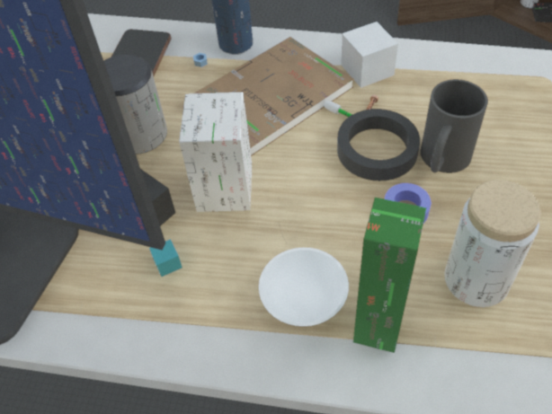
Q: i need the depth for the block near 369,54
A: About 0.83 m.
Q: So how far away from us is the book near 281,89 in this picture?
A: About 0.86 m.
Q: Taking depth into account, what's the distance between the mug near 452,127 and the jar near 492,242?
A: About 0.19 m.
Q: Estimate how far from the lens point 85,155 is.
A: About 0.47 m.
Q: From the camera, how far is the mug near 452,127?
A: About 0.71 m.
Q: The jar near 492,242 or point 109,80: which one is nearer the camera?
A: Point 109,80.
